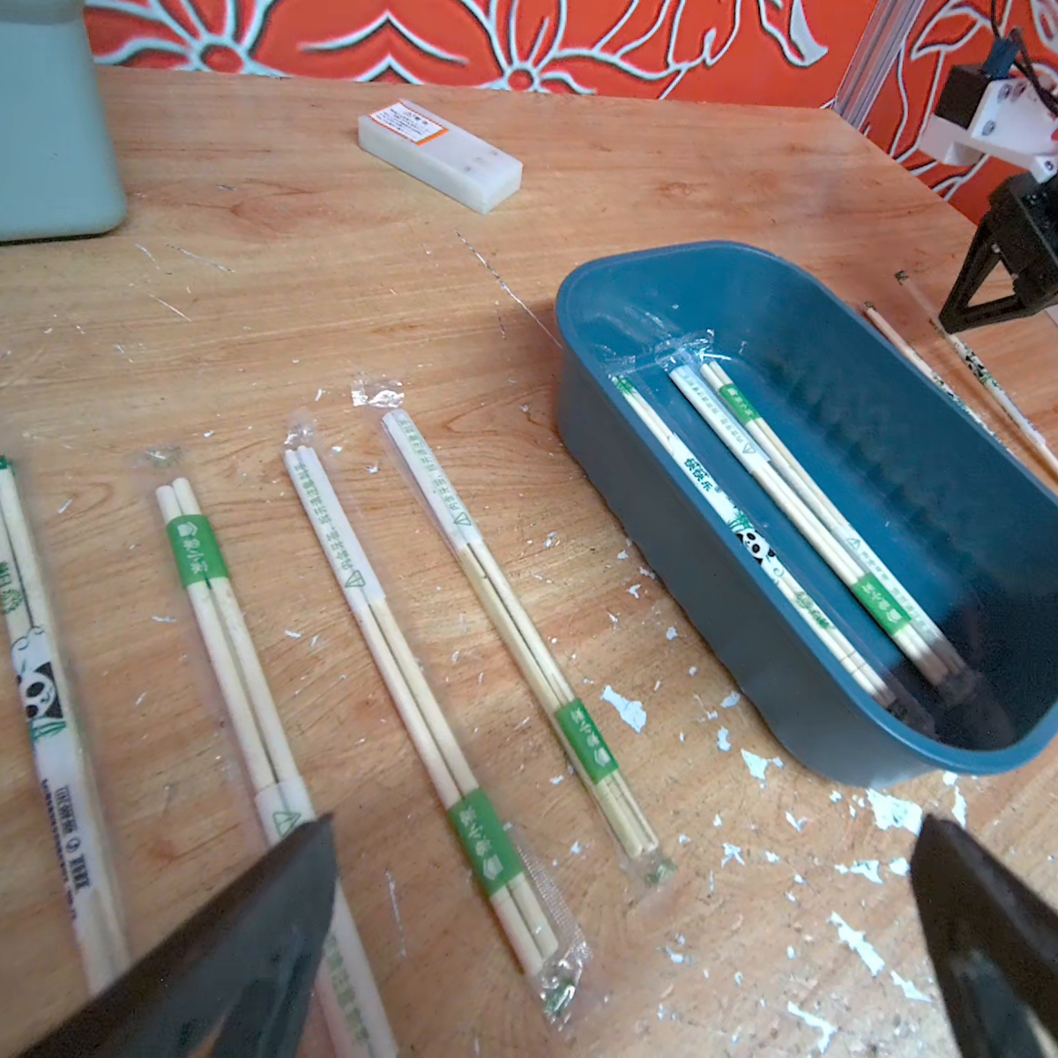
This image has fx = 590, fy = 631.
(1) I'd like the real length of the small white block at pixel (407, 137), please.
Solution: Approx. 4.0 in
(2) distance from camera to the small white block at pixel (407, 137)?
Solution: Approx. 15.0 in
